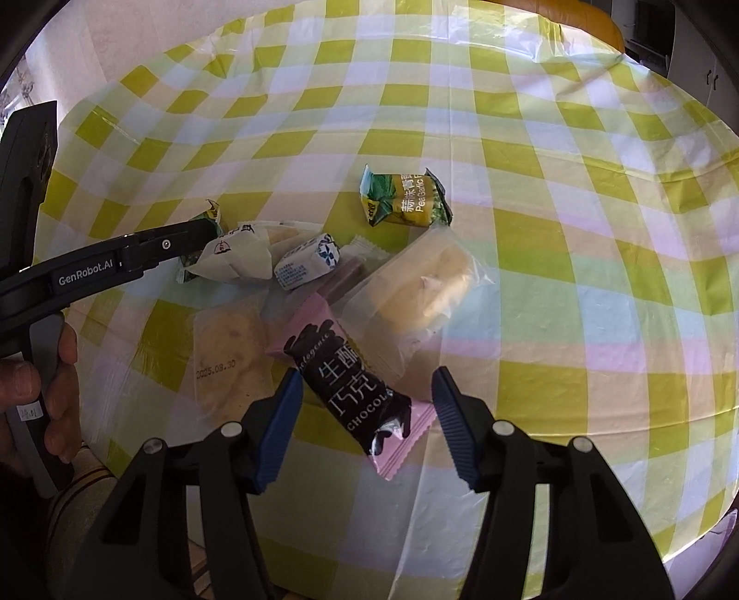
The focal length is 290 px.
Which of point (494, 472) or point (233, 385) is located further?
point (233, 385)

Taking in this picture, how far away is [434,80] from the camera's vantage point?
279 millimetres

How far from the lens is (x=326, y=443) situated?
11.9 centimetres

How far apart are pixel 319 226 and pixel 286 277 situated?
0.054 m

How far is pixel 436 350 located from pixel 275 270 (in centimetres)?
9.4

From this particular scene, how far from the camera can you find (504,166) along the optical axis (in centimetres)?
20.8

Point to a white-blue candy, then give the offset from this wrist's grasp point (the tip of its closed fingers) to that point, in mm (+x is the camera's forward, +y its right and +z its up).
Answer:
(307, 260), offset (10, -31, 58)

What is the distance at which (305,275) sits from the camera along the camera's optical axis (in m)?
0.145

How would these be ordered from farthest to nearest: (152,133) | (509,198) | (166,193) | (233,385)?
(152,133) → (166,193) → (509,198) → (233,385)

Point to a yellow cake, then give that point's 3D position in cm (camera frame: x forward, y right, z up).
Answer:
(416, 285), at (13.4, 2.3, 0.9)

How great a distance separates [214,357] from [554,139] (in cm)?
35.7

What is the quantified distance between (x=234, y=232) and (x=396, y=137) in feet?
0.613

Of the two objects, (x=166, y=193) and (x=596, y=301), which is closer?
(x=596, y=301)

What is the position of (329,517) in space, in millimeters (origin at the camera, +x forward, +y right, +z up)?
(101, -18, -96)

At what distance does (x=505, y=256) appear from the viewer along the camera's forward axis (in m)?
0.161

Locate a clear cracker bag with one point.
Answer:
(226,355)

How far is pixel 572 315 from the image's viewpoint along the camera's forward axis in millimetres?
137

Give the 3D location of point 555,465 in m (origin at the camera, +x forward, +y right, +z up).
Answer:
(0.059, 0.054, -0.047)

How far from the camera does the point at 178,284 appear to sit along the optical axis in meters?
0.175

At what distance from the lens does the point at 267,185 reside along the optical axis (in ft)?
0.720

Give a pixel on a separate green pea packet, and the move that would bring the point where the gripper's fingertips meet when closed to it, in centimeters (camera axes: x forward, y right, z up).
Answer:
(406, 201), offset (3.1, 2.1, 9.8)
